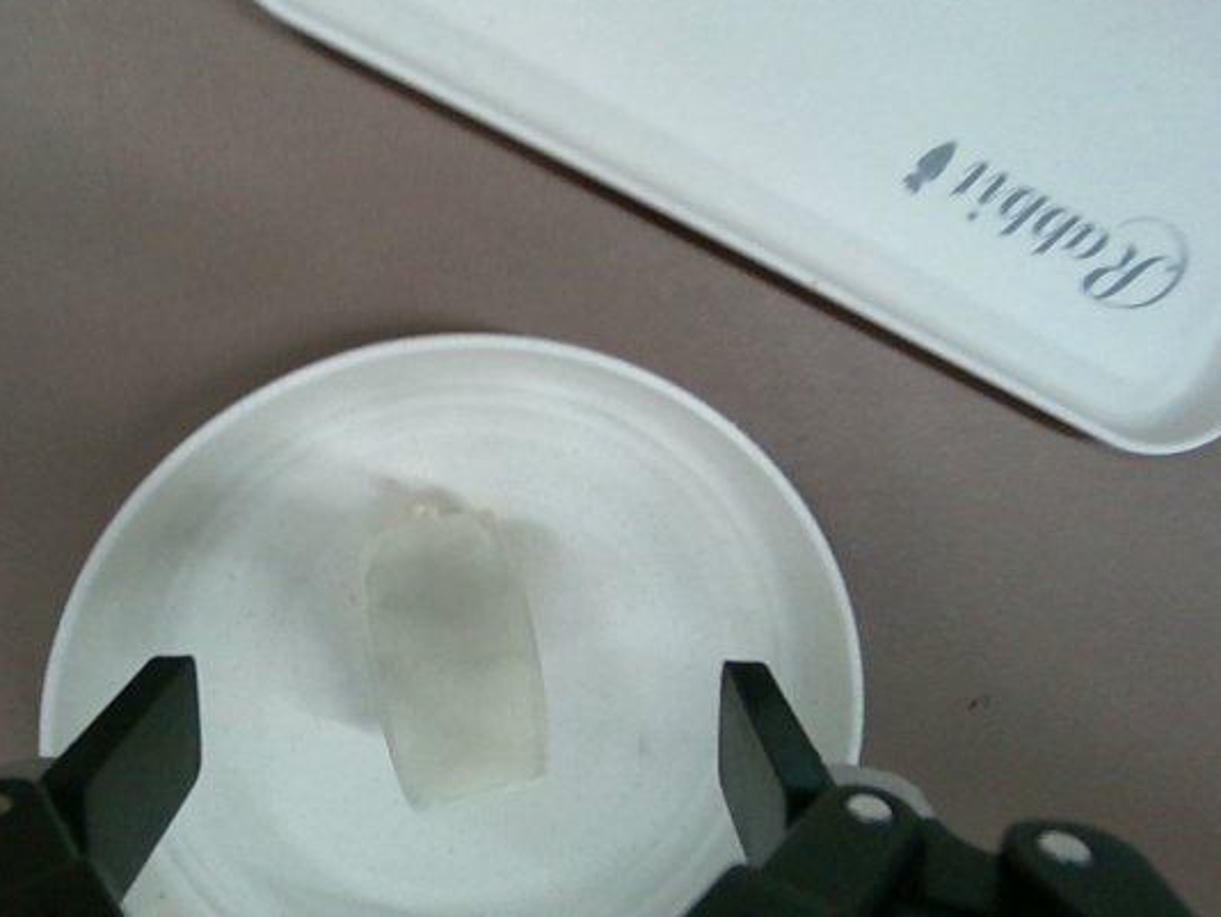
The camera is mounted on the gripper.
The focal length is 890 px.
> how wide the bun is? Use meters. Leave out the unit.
0.042
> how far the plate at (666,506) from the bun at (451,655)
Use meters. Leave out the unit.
0.066
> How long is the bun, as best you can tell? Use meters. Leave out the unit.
0.076
